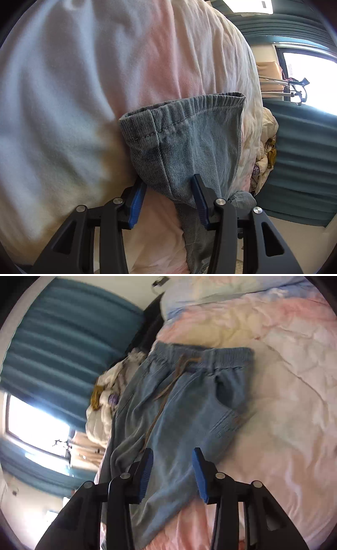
greater camera distance (the surface at <138, 390>, the surface at <150, 501>) = the surface at <138, 390>
distance from camera to the surface at <279, 405> = 0.152m
direct distance the surface at <150, 501>–the surface at <104, 345> = 1.513m
measured depth of the surface at <116, 333> = 1.208m
the surface at <101, 318>/the surface at <243, 438> farther from lens = the surface at <101, 318>
